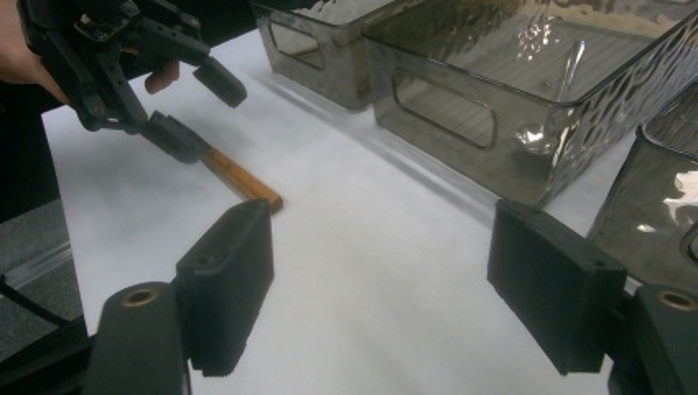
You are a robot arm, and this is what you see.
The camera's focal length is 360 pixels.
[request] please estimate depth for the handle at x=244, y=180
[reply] 26.2 centimetres
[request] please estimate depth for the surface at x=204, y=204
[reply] 26.6 centimetres
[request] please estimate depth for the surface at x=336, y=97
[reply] 32.5 centimetres
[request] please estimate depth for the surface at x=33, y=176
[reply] 119.1 centimetres
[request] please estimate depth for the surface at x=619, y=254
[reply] 17.6 centimetres
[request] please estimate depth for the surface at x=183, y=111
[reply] 37.0 centimetres
